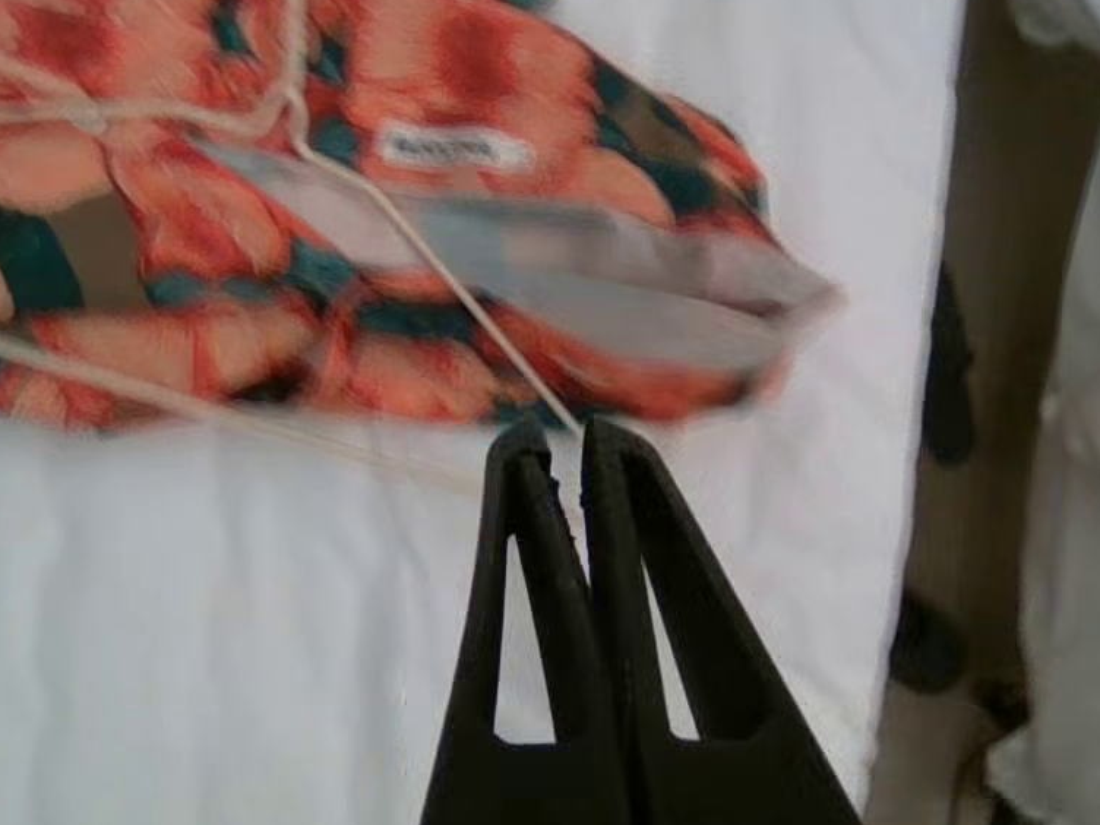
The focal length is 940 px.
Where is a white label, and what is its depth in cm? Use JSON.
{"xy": [419, 148], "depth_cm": 36.1}
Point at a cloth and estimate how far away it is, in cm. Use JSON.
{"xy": [145, 243], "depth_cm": 31.7}
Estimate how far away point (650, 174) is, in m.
0.366
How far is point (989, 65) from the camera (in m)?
1.228
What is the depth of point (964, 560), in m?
1.258
